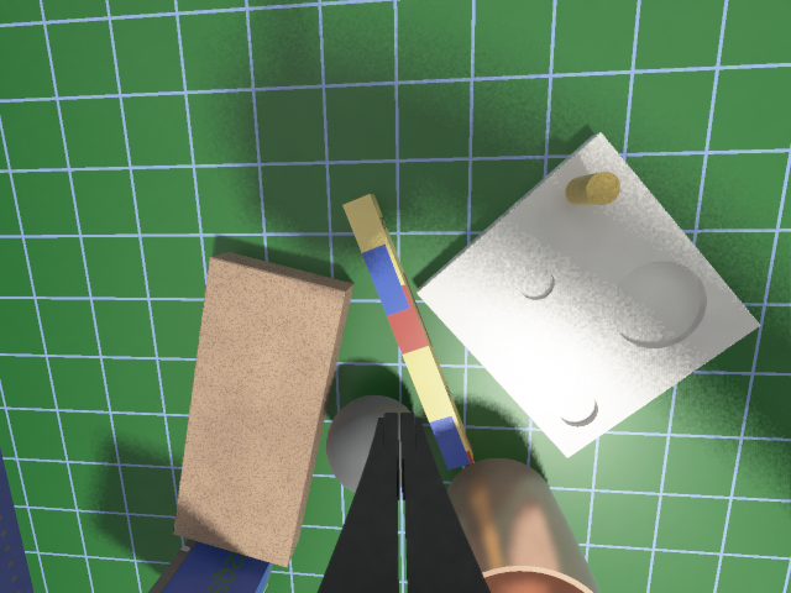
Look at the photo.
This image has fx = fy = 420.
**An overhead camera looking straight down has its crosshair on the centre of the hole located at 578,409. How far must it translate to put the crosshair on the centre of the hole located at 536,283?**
80 millimeters

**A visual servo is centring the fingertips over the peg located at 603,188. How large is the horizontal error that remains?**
120 millimeters

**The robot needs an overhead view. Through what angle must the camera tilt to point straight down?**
13 deg

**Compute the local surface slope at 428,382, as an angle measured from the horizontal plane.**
0 deg

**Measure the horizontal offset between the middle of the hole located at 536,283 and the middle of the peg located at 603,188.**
53 millimeters

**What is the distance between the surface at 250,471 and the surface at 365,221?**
173 millimeters

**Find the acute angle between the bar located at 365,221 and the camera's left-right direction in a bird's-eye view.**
69 deg

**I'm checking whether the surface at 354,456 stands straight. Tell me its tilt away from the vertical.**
68 deg

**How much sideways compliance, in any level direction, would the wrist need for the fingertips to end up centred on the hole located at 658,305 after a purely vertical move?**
134 millimeters

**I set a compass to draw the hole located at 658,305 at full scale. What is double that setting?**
49 millimeters

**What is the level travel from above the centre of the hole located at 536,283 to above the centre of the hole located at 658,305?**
66 millimeters

